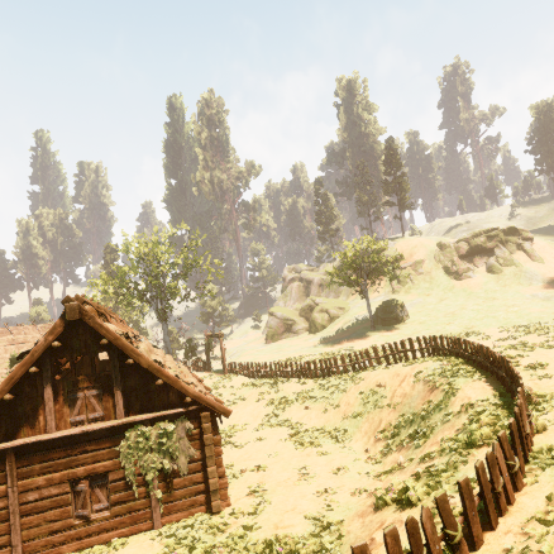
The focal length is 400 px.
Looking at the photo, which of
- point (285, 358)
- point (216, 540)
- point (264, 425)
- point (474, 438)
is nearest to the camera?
point (474, 438)

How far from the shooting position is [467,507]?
285 inches

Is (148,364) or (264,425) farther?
(264,425)

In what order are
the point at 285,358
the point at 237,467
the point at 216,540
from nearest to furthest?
the point at 216,540, the point at 237,467, the point at 285,358

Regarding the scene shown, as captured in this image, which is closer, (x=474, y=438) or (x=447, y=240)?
(x=474, y=438)

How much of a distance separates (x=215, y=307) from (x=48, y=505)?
62.2 m

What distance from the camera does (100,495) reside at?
13.5 m

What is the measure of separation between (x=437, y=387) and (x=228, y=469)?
9796 millimetres

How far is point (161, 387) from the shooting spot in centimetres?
1466

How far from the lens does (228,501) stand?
14.4m

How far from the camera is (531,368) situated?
15237 millimetres

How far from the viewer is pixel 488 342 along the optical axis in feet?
103

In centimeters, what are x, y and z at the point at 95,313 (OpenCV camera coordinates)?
(-641, 130, 1470)

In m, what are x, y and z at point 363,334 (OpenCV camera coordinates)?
(9.35, 6.19, 42.82)

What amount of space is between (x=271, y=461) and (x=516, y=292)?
37.0 m

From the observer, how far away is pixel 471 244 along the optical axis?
5315 cm

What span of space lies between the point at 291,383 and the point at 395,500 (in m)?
17.7

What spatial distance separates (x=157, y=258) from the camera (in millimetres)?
41771

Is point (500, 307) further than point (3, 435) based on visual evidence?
Yes

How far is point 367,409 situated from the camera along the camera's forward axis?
20.6m

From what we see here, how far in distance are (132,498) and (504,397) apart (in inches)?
510

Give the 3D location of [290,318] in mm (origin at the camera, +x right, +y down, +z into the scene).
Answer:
(2118, 6128, 59621)

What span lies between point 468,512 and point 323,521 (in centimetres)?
632
